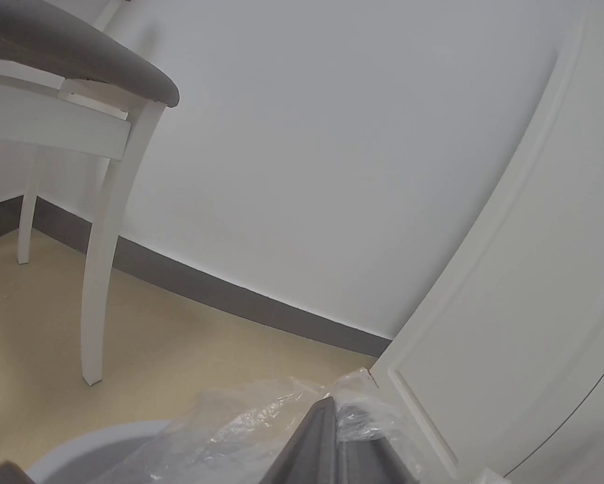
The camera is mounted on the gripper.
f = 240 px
**What depth would a depth sensor at the camera report for pixel (232, 347)?**
54.8 cm

**Tell me the distance from the camera to pixel (280, 156).**
58.4 cm

**How far back from the lens is pixel (501, 363)?**
28.9 cm

**Along the viewing direction, how far away is pixel (429, 438)?**
32.2 cm

**depth from camera for pixel (201, 239)**
61.3 cm

**Which is closest to the camera between pixel (410, 382) and pixel (194, 96)?**
pixel (410, 382)

